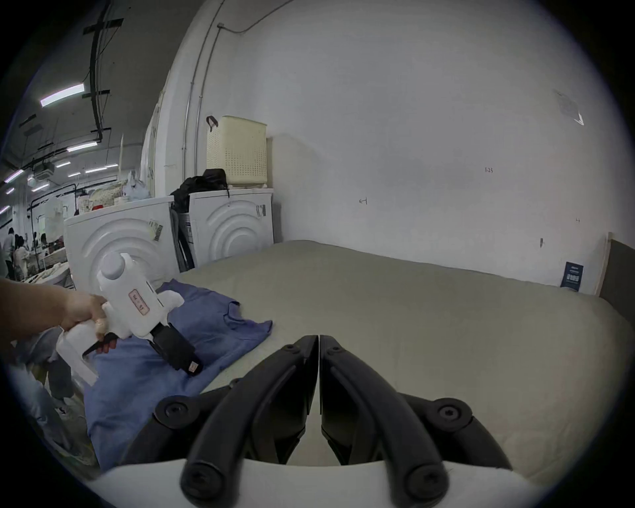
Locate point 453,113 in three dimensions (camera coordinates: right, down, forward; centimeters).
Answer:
(63.2, -65.6, 55.4)

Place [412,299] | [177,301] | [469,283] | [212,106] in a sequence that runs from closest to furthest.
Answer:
[177,301], [412,299], [469,283], [212,106]

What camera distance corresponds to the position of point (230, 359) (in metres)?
0.272

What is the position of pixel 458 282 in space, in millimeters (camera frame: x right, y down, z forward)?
(516, 102, 556)

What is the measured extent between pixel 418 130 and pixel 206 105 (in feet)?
6.320

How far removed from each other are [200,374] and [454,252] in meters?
1.001

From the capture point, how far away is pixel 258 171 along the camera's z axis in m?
1.155

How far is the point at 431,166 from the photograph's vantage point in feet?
2.322

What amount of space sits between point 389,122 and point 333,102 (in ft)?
1.247

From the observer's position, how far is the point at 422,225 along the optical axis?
805 millimetres

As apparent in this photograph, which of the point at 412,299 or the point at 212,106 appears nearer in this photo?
the point at 412,299

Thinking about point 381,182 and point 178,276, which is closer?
point 178,276

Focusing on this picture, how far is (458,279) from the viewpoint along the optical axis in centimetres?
57.3

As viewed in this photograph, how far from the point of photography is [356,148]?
893mm

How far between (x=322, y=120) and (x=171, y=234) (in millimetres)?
1038

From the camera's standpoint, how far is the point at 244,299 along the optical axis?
1.605 feet

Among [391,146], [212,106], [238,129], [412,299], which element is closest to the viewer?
[412,299]

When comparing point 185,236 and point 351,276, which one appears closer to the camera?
point 351,276

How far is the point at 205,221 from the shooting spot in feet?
2.720

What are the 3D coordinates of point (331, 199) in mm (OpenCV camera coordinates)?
(80, -320, 1070)

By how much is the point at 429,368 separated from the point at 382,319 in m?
0.164

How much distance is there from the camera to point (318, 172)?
3.505ft

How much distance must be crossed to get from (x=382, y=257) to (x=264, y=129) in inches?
45.64
